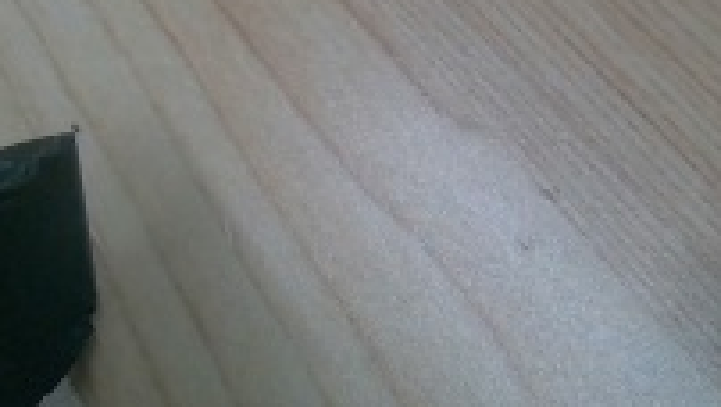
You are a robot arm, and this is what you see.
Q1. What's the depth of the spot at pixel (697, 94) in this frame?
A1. I'd say 10.4 cm.

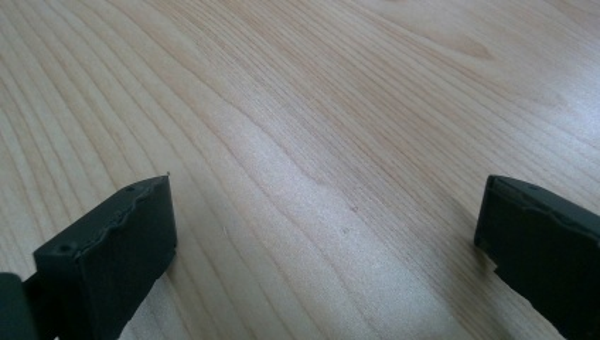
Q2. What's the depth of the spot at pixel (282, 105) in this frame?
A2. I'd say 11.8 cm.

